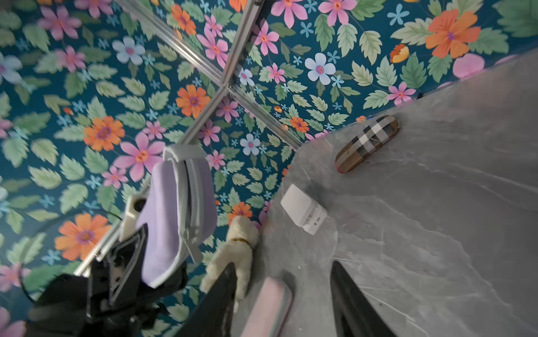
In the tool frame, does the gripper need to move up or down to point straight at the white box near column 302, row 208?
Down.
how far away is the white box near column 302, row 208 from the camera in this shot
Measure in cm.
About 44.2 cm.
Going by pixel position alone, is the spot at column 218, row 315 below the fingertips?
Yes.
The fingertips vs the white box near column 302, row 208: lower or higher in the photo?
Lower.
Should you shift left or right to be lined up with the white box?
Right.
